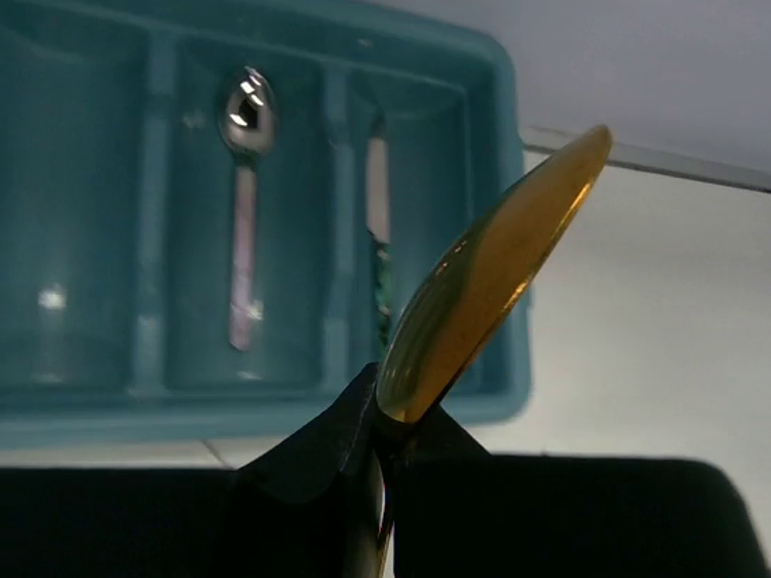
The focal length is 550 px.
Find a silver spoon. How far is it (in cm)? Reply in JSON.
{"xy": [247, 121], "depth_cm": 40.2}
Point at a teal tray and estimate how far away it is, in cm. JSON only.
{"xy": [103, 172], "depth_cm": 38.3}
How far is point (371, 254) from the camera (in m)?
0.451
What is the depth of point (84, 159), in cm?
38.0
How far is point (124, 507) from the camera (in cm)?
3.2
